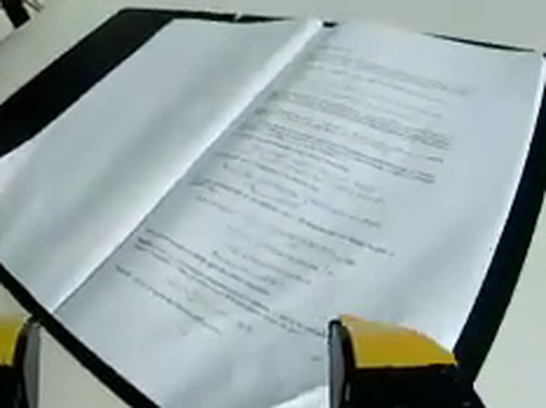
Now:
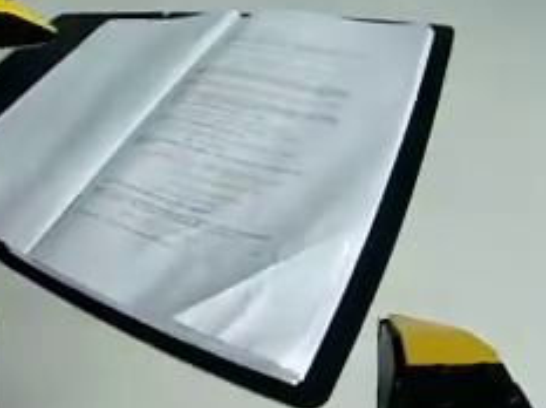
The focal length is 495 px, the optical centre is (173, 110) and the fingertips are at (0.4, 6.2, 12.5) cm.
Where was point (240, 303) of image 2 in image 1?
out of view
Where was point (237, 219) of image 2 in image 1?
[302, 306]
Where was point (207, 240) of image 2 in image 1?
[263, 331]
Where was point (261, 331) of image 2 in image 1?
out of view
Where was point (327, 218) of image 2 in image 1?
[415, 310]
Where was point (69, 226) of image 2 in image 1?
[102, 286]
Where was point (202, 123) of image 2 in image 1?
[271, 168]
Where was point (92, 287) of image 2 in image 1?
[125, 371]
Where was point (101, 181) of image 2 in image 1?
[146, 233]
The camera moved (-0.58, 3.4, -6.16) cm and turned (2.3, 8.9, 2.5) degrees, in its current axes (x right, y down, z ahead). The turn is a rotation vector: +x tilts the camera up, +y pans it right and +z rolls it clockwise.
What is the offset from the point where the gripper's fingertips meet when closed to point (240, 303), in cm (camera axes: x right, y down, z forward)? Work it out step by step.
In image 1: out of view, so can't triangulate
Depth ≈ 22.2 cm
Right of the camera ≈ 3.2 cm
Down from the camera ≈ 9.2 cm
From the fingertips = (right, down, depth) - fingertips = (3.2, 9.2, 22.2) - (0.4, 6.2, 12.5) = (2.8, 3.0, 9.7) cm
Is that point where the fingertips would close? no
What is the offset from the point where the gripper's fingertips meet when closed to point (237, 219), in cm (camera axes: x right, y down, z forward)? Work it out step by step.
In image 1: (302, 306)
Lens distortion: too large to triangulate
Depth ≈ 27.1 cm
Right of the camera ≈ 3.6 cm
Down from the camera ≈ 6.1 cm
From the fingertips = (right, down, depth) - fingertips = (3.6, 6.1, 27.1) - (0.4, 6.2, 12.5) = (3.2, -0.1, 14.6) cm
Is that point where the fingertips would close? no
